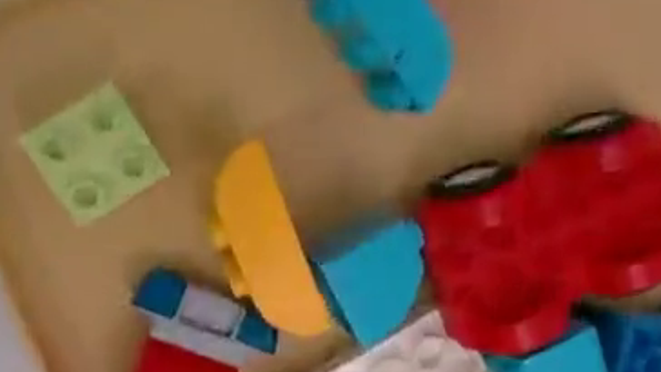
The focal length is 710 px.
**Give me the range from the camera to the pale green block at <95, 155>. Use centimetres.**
21.1

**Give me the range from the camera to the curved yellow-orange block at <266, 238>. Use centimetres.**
21.2

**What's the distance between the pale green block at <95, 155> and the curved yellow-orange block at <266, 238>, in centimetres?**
5.7

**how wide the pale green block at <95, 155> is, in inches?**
1.3

